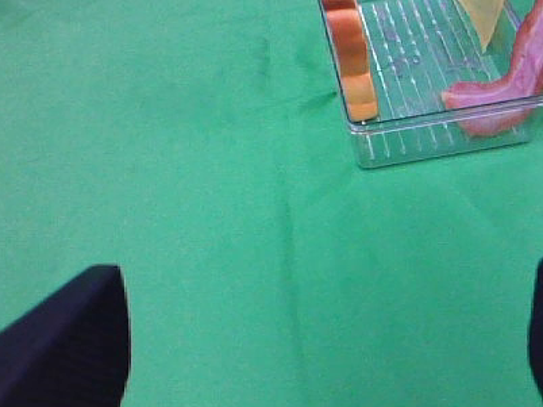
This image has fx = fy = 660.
Does dragging the bacon strip at column 540, row 34 leftward take it away from the middle of the image? no
Of left or right, which half of the picture contains the bacon strip at column 540, row 34? right
